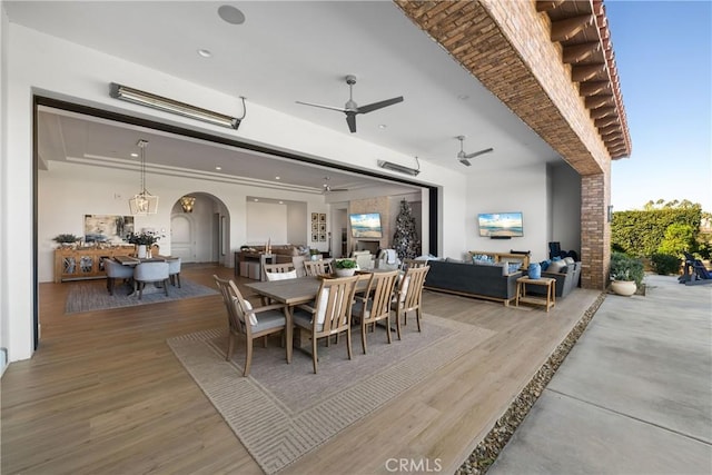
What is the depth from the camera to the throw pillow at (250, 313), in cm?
262.1
